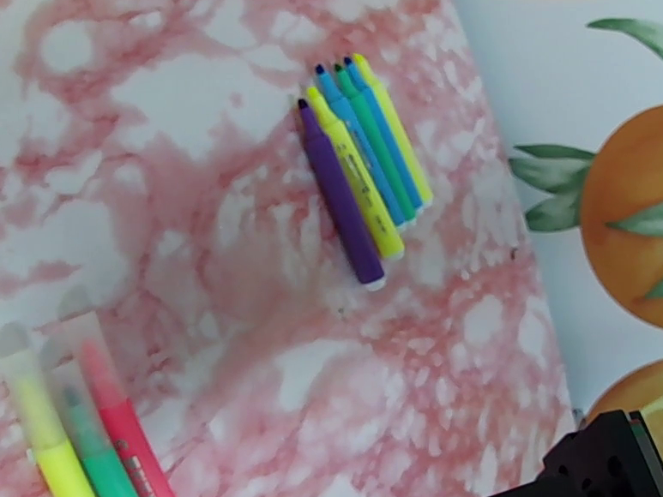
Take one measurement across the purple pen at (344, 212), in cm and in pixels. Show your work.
Real size ~ 12.2 cm
Edges: (298, 101), (376, 289)
Apparent size = sqrt((376 - 298)**2 + (289 - 101)**2) = 204 px
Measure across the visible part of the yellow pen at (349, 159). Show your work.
Real size ~ 11.8 cm
Edges: (316, 87), (395, 258)
Apparent size = sqrt((395 - 316)**2 + (258 - 87)**2) = 188 px
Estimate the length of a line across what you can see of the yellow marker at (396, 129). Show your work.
Real size ~ 11.8 cm
Edges: (360, 55), (431, 202)
Apparent size = sqrt((431 - 360)**2 + (202 - 55)**2) = 163 px
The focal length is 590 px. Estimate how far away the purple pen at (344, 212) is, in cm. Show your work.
Distance from the camera = focal length * real size / apparent size = 590 * 12.2 / 204 = 35.3 cm
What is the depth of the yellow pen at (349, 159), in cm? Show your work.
Distance from the camera = focal length * real size / apparent size = 590 * 11.8 / 188 = 37.0 cm
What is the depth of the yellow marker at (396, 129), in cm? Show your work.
Distance from the camera = focal length * real size / apparent size = 590 * 11.8 / 163 = 42.7 cm
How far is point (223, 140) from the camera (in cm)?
28.6
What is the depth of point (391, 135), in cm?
39.4
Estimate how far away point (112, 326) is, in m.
0.217
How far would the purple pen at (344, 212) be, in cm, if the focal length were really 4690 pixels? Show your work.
Distance from the camera = focal length * real size / apparent size = 4690 * 12.2 / 204 = 280.5 cm
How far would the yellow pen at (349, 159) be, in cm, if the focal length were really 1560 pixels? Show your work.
Distance from the camera = focal length * real size / apparent size = 1560 * 11.8 / 188 = 97.9 cm
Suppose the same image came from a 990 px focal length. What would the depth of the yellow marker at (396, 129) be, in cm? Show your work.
Distance from the camera = focal length * real size / apparent size = 990 * 11.8 / 163 = 71.7 cm
